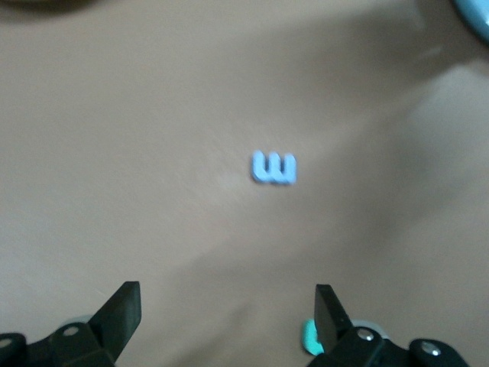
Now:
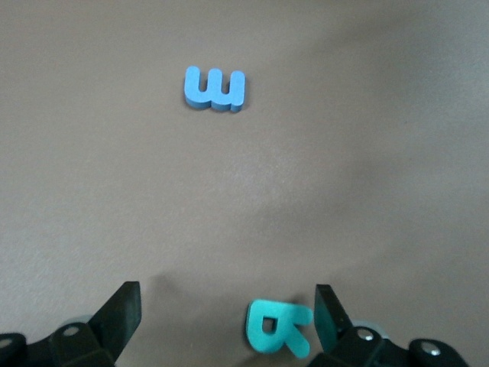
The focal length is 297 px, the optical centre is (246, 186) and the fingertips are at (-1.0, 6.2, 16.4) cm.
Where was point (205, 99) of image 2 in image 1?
[269, 178]
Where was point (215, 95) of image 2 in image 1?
[277, 176]
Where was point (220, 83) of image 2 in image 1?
[280, 167]
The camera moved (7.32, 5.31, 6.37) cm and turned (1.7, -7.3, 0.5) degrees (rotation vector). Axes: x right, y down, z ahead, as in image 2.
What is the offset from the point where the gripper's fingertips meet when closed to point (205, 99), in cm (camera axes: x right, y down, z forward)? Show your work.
In image 1: (269, 178)
Lens distortion: small
With the camera's turn undone = (269, 178) rotated by (-1.7, 7.3, -0.5) degrees = (308, 186)
Parallax in x = 308 - 205 = 103 px
Pixels from centre = 308 - 246 = 62 px
Depth = (focal length * move right - pixels from centre * move ahead) / parallax = (297 * 7.32 - 62 * 6.37) / 103 = (2174.04 - 394.94) / 103 = 1779.1 / 103 = 17.3 cm
Right of the camera = (x - centre x) * depth / focal length = (205 - 246) * 17.3 / 297 = -2.4 cm
Down from the camera = (y - centre y) * depth / focal length = (99 - 186) * 17.3 / 297 = -5.1 cm
Offset = (right, down, depth) - fingertips = (-2.4, -5.1, 17.3) - (-1.0, 6.2, 16.4) = (-1.4, -11.3, 0.9) cm
If I closed now, would that point be between the fingertips? no
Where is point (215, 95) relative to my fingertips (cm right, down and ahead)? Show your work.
In image 1: (277, 176)
Lens distortion: small
With the camera's turn undone = (277, 176) rotated by (-1.7, 7.3, -0.5) degrees = (316, 184)
Parallax in x = 316 - 215 = 101 px
Pixels from centre = 316 - 246 = 70 px
Depth = (focal length * move right - pixels from centre * move ahead) / parallax = (297 * 7.32 - 70 * 6.37) / 101 = (2174.04 - 445.9) / 101 = 1728.14 / 101 = 17.1 cm
Right of the camera = (x - centre x) * depth / focal length = (215 - 246) * 17.1 / 297 = -1.8 cm
Down from the camera = (y - centre y) * depth / focal length = (95 - 186) * 17.1 / 297 = -5.2 cm
Offset = (right, down, depth) - fingertips = (-1.8, -5.2, 17.1) - (-1.0, 6.2, 16.4) = (-0.8, -11.4, 0.7) cm
If I closed now, would that point be between the fingertips? no
